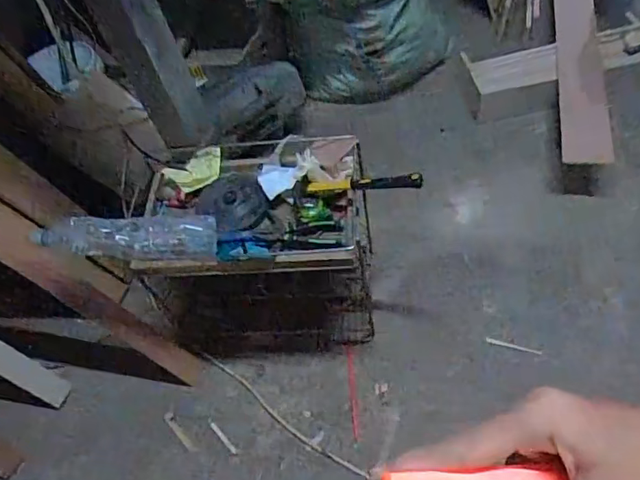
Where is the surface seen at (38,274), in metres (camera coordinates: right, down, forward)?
(-0.577, 0.071, 1.061)

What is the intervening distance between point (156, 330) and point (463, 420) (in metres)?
0.727

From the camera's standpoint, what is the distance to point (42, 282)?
1077 millimetres

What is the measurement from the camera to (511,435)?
0.245 meters

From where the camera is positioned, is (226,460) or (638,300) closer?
(226,460)

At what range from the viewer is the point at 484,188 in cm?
142.7

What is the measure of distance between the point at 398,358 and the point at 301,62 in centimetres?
90.0

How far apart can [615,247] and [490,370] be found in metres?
0.505

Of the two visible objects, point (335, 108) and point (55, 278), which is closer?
point (55, 278)

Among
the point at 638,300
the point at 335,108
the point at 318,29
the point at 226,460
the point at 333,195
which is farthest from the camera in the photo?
the point at 335,108

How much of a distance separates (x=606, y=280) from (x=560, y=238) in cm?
15.0

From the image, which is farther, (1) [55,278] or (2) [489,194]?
(2) [489,194]

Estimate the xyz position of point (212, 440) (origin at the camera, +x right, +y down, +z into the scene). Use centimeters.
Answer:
(-24.2, 45.0, 116.0)

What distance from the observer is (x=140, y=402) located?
121.5 cm

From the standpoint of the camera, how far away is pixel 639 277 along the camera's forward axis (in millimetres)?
1304

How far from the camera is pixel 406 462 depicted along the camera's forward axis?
0.263 meters

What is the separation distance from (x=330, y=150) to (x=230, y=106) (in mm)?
602

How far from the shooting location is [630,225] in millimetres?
1391

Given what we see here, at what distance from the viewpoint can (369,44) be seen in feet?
4.825

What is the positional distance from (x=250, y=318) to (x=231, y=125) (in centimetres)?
63.8

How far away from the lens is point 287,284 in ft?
4.193

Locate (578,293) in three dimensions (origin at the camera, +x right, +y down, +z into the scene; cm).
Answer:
(64.3, 13.2, 128.5)

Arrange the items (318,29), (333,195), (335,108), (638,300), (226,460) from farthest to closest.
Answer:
1. (335,108)
2. (318,29)
3. (638,300)
4. (226,460)
5. (333,195)
